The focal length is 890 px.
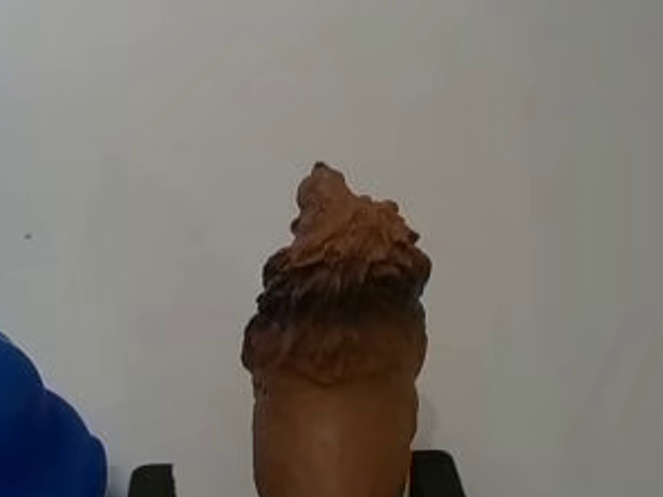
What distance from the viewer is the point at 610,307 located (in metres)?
0.242

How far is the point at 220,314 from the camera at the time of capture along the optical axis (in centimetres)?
22.5

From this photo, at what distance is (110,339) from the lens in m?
0.217

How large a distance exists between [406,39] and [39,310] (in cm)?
15.8

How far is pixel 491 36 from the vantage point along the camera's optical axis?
12.25 inches

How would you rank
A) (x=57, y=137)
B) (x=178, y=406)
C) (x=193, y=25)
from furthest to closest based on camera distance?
(x=193, y=25) → (x=57, y=137) → (x=178, y=406)

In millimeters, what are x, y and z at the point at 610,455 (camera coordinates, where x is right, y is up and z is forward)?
(66, -49, 213)

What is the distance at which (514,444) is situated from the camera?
0.695ft

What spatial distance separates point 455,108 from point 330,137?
0.044 metres

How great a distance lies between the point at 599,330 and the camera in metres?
0.236

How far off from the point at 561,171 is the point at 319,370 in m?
0.139

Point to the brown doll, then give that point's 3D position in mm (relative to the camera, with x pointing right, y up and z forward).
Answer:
[334,381], at (0, -25, 164)

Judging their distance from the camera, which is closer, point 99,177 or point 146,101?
point 99,177

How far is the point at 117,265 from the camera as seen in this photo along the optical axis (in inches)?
9.13

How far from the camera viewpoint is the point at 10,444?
15.7 centimetres

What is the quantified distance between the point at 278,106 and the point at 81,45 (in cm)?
7.0

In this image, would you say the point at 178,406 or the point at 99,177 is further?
the point at 99,177

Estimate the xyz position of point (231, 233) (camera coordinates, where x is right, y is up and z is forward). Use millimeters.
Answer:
(-28, 4, 243)
